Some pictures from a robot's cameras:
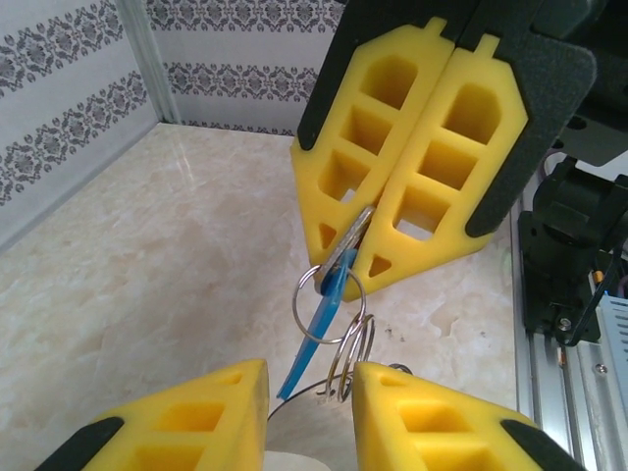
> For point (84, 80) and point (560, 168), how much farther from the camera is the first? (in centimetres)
About 33.3 cm further away.
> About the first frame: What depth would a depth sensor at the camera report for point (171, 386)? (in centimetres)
I'd say 40.5 cm.
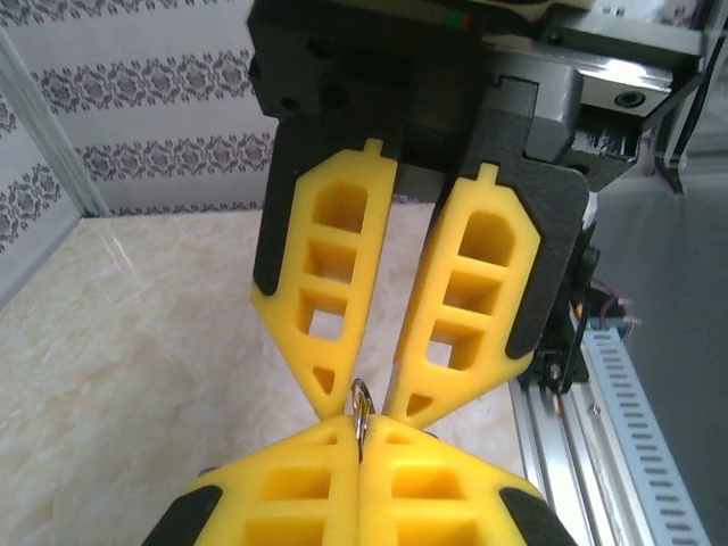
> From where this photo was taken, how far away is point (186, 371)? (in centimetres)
I'd say 53.3 cm.
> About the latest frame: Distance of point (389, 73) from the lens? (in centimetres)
Estimated at 9.9 cm.
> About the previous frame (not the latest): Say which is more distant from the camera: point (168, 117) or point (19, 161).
Point (168, 117) is the more distant one.
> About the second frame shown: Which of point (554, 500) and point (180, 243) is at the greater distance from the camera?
Probably point (180, 243).
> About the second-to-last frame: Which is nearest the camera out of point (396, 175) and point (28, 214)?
Going with point (396, 175).
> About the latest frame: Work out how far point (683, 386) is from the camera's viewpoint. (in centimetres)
That's 44.3 cm.
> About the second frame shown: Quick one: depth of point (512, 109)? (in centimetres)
Its depth is about 9.1 cm.
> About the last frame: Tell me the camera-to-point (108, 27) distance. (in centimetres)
It's roughly 65.9 cm from the lens.
